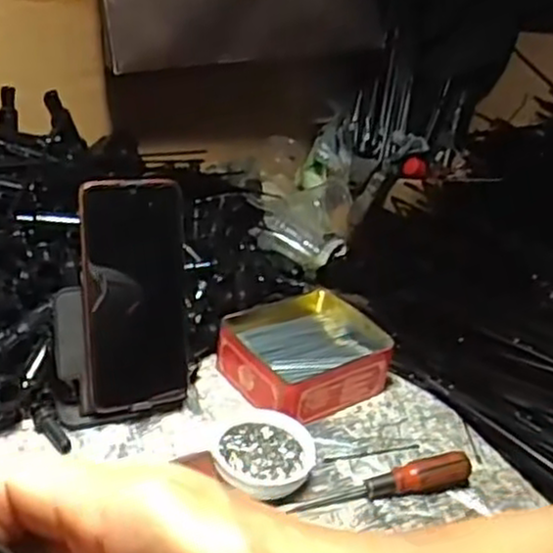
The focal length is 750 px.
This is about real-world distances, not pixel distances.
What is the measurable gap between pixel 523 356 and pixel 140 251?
0.35 metres

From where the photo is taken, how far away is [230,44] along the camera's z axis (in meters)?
0.74

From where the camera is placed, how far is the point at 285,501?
527mm

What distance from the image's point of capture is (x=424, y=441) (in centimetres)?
60.7

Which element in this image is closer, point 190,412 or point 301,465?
point 301,465

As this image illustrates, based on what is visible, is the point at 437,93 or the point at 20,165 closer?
the point at 20,165

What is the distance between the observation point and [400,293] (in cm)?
75.4

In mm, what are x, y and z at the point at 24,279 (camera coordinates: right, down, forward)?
(-202, 2, 594)

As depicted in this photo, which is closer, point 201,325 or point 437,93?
point 201,325

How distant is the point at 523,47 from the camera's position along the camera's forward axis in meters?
0.96

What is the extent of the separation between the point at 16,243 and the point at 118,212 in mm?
141

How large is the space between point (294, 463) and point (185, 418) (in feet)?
0.34

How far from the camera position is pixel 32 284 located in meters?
0.59

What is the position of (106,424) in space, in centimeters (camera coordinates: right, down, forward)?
(-13.0, 11.2, 56.5)

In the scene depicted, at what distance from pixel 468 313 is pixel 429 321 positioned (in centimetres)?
3.7

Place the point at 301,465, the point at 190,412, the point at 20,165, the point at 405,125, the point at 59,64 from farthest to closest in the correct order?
1. the point at 405,125
2. the point at 59,64
3. the point at 20,165
4. the point at 190,412
5. the point at 301,465

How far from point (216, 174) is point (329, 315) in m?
0.28

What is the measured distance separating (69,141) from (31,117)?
0.145 ft

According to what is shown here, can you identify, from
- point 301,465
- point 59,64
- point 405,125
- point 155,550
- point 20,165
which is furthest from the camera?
point 405,125

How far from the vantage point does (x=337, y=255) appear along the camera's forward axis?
2.917 feet

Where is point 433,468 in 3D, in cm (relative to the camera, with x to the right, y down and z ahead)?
(11.4, 14.0, 55.0)

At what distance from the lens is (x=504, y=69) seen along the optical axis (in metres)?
0.98

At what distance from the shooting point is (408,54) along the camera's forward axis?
86.8cm
